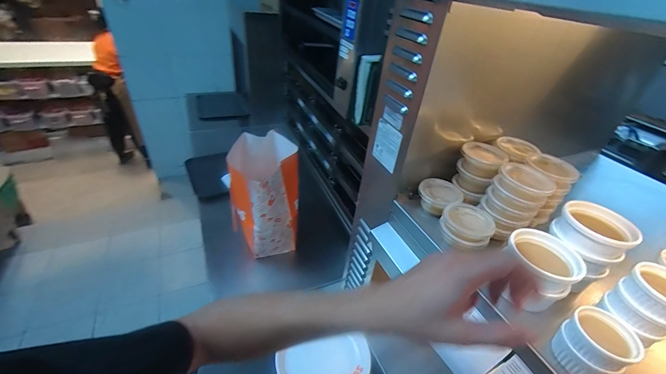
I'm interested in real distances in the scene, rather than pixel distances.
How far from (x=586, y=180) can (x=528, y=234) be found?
536mm

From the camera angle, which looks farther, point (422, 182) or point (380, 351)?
point (380, 351)

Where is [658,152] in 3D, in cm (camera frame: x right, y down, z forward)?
(156.7, -16.6, 143.4)

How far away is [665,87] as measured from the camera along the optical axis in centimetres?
154.9

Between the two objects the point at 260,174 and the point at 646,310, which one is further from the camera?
the point at 260,174

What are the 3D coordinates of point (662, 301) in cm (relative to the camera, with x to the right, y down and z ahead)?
(32.5, 11.3, 29.4)

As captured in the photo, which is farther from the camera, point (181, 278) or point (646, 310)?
point (181, 278)

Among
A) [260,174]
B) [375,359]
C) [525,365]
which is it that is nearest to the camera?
[525,365]

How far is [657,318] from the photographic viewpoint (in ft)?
0.972

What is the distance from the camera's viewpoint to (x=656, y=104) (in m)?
1.598

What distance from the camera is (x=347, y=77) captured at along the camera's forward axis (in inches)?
32.52

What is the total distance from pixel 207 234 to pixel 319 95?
2.287 ft

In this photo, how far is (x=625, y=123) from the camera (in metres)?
1.656

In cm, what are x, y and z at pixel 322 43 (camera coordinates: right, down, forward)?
(-5.1, -66.3, 137.3)

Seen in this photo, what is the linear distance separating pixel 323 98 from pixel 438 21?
0.875 metres

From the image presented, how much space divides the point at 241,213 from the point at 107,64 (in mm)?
1992

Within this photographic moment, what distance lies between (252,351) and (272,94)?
4.621 feet

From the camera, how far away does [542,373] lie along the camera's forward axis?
339 mm

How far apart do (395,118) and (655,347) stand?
1.448ft

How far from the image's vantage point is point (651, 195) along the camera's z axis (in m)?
0.616

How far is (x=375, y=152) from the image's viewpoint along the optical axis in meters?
0.561

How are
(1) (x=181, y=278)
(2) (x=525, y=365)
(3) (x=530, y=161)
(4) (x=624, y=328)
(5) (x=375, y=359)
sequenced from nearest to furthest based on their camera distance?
(4) (x=624, y=328) < (2) (x=525, y=365) < (3) (x=530, y=161) < (5) (x=375, y=359) < (1) (x=181, y=278)

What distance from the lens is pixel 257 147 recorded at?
0.953 metres
